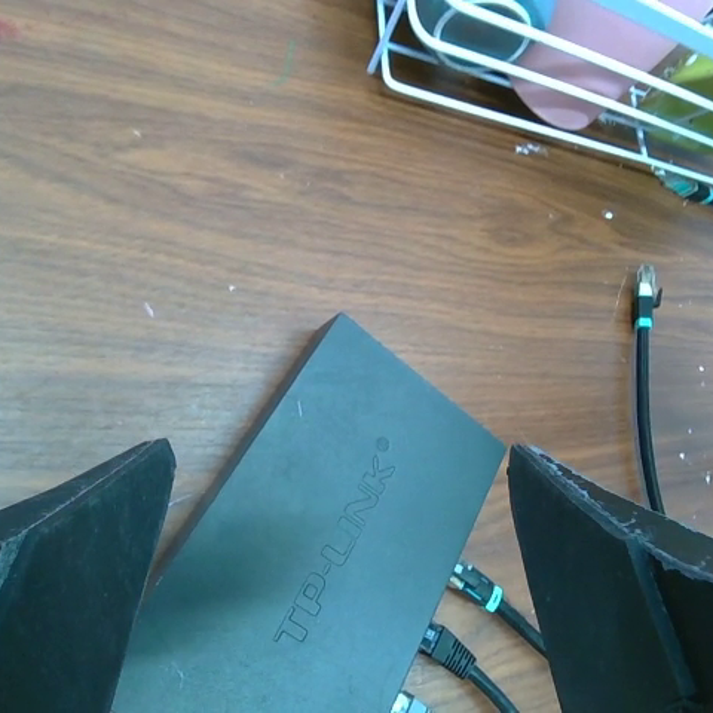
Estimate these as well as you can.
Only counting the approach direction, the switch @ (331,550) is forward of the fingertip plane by 0.4 inches.
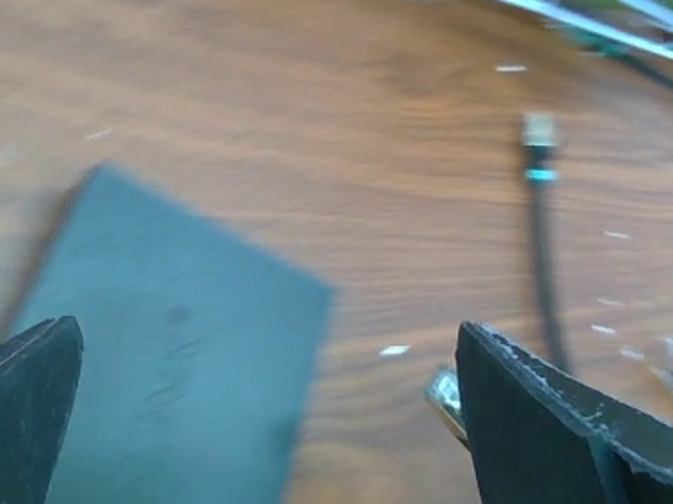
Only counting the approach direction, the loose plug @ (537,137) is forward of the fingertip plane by 8.4 inches.
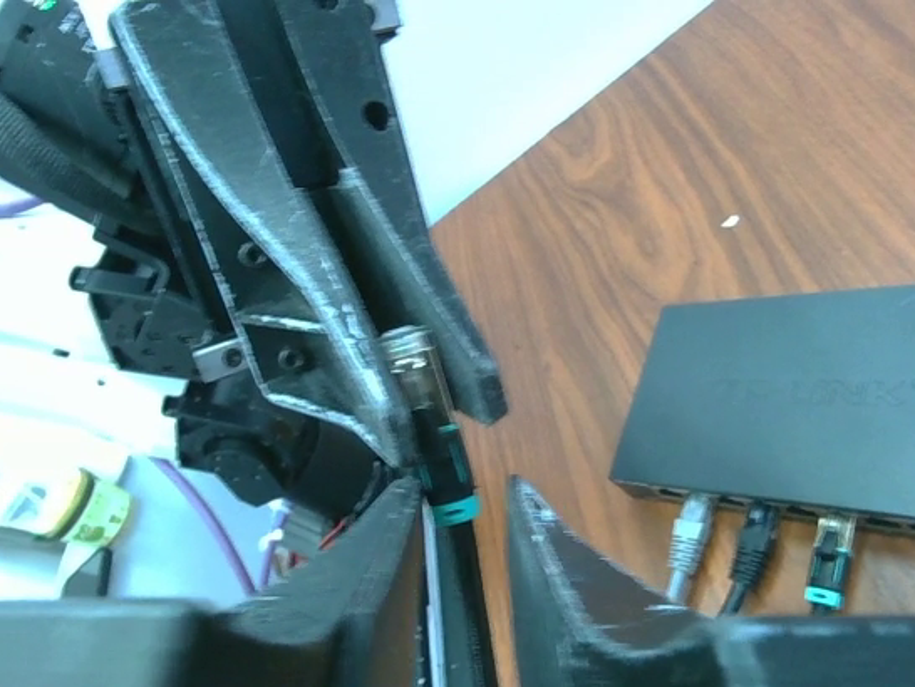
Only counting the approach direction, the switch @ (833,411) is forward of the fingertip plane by 3.4 inches.
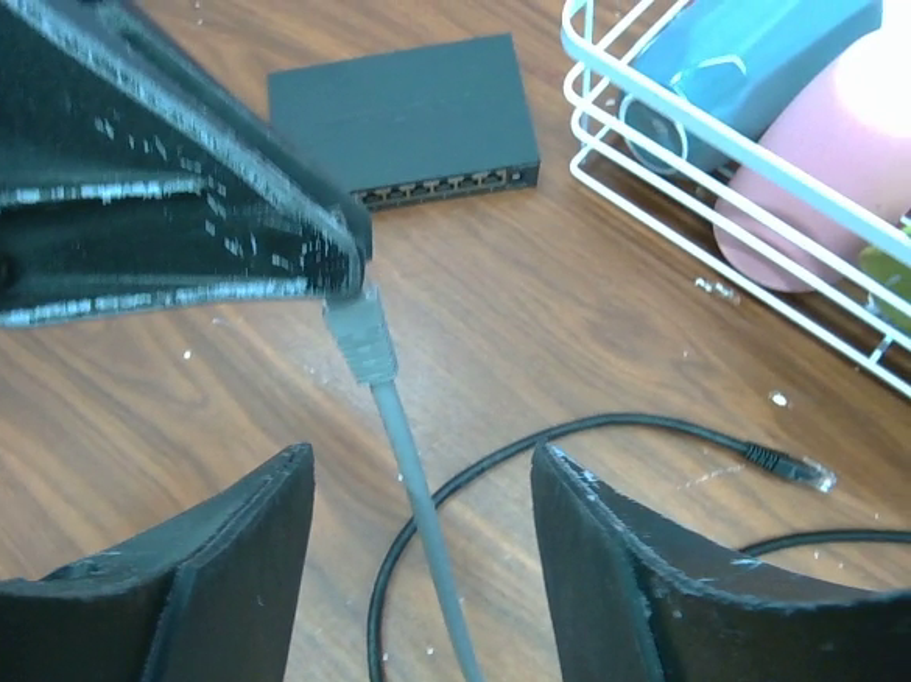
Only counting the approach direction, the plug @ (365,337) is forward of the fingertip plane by 0.9 inches.
